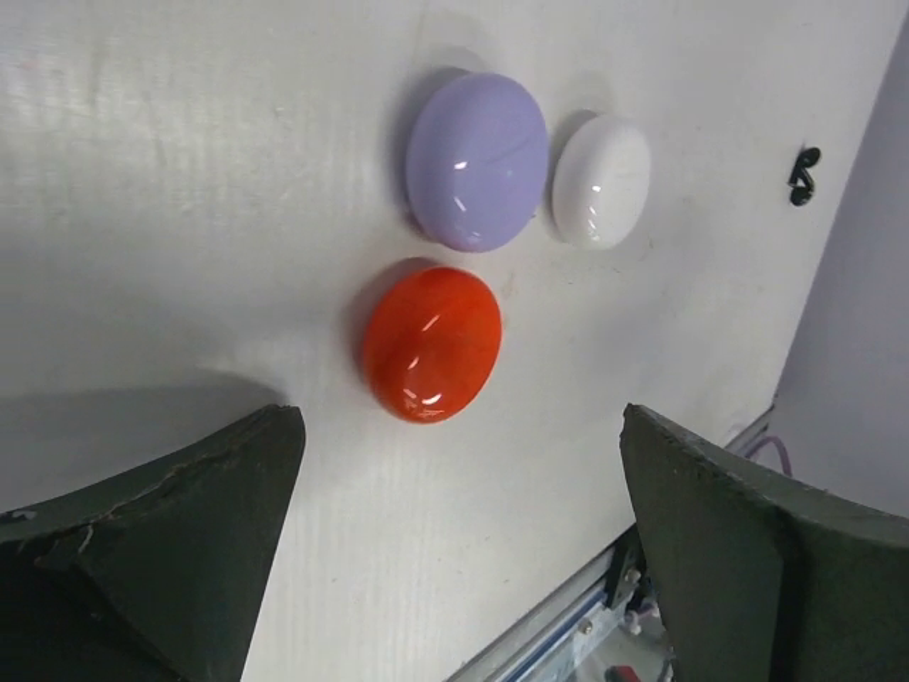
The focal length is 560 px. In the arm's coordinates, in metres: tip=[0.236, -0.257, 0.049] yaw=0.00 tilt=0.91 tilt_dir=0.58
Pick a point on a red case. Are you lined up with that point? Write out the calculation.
Red case: at (431, 344)
Spot straight below the gripper: (415, 393)
Error right in the image ≈ 0.006 m
Error up in the image ≈ 0.013 m
Image right, in the arm's axes = (cos(yaw), sin(yaw)) = (cos(0.00), sin(0.00)) = (1.000, 0.000)
Image up, in the arm's axes = (-sin(yaw), cos(yaw)) = (0.000, 1.000)
Move = error right × image right + error up × image up = 0.006 × (1.000, 0.000) + 0.013 × (0.000, 1.000) = (0.006, 0.013) m
Goal = tip + move = (0.236, -0.257) + (0.006, 0.013) = (0.242, -0.244) m
Length of the move = √(0.006² + 0.013²) = 0.014 m
Lined up (within 0.02 m)? 0.014 < 0.02, so yes
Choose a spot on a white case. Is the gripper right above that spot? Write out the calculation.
White case: at (602, 181)
Spot straight below the gripper: (415, 393)
Error right in the image ≈ 0.092 m
Error up in the image ≈ 0.049 m
Image right, in the arm's axes = (cos(yaw), sin(yaw)) = (cos(0.00), sin(0.00)) = (1.000, 0.000)
Image up, in the arm's axes = (-sin(yaw), cos(yaw)) = (0.000, 1.000)
Move = error right × image right + error up × image up = 0.092 × (1.000, 0.000) + 0.049 × (0.000, 1.000) = (0.092, 0.049) m
Goal = tip + move = (0.236, -0.257) + (0.092, 0.049) = (0.328, -0.208) m
Length of the move = √(0.092² + 0.049²) = 0.104 m
Lined up (within 0.02 m)? 0.104 ≥ 0.02, so no
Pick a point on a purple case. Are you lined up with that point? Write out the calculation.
Purple case: at (476, 161)
Spot straight below the gripper: (415, 393)
Error right in the image ≈ 0.022 m
Error up in the image ≈ 0.062 m
Image right, in the arm's axes = (cos(yaw), sin(yaw)) = (cos(0.00), sin(0.00)) = (1.000, 0.000)
Image up, in the arm's axes = (-sin(yaw), cos(yaw)) = (0.000, 1.000)
Move = error right × image right + error up × image up = 0.022 × (1.000, 0.000) + 0.062 × (0.000, 1.000) = (0.022, 0.062) m
Goal = tip + move = (0.236, -0.257) + (0.022, 0.062) = (0.258, -0.195) m
Length of the move = √(0.022² + 0.062²) = 0.066 m
Lined up (within 0.02 m)? 0.066 ≥ 0.02, so no
